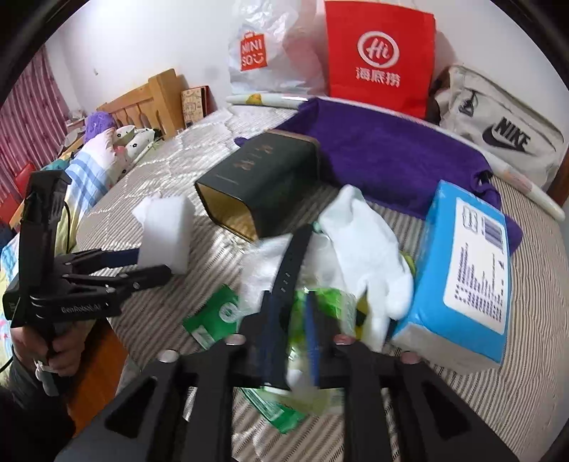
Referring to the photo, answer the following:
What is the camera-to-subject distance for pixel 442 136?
0.28 metres

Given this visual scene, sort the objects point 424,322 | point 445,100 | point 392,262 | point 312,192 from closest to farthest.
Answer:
1. point 424,322
2. point 392,262
3. point 312,192
4. point 445,100

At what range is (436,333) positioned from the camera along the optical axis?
0.325 ft

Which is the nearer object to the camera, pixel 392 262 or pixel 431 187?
pixel 392 262

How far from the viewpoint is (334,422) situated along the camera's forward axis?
0.12 m

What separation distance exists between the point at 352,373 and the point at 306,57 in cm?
54.9

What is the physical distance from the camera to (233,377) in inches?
2.55

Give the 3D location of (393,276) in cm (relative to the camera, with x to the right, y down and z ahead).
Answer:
(7.4, 2.5, 14.3)

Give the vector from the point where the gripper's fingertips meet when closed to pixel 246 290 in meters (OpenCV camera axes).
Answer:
(-0.036, 0.005, 0.047)

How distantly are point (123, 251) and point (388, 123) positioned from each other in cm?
44.8

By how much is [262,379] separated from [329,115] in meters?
0.41

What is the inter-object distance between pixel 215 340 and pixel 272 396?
75 mm

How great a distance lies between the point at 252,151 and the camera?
21.2 centimetres

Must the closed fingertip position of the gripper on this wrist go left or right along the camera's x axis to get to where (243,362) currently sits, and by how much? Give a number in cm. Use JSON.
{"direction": "left", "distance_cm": 1.8}

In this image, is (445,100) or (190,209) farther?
(445,100)

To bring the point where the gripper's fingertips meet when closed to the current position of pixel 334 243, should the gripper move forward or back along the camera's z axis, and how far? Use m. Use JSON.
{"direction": "forward", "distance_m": 0.047}

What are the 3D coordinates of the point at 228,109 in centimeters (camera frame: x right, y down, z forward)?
(-15.6, -33.8, 47.6)

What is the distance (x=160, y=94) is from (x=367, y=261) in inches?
39.68

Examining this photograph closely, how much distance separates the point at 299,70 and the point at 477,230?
464 mm

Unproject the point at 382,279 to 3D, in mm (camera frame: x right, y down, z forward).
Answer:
(67, 28, 146)

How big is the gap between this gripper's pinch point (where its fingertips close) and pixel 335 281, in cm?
4.3

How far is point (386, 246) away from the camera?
6.04 inches

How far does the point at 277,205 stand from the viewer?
0.20m

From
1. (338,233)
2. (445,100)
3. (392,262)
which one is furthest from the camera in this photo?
(445,100)

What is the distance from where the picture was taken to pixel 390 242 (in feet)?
0.51

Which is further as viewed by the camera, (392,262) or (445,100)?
(445,100)

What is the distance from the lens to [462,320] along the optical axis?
0.323 ft
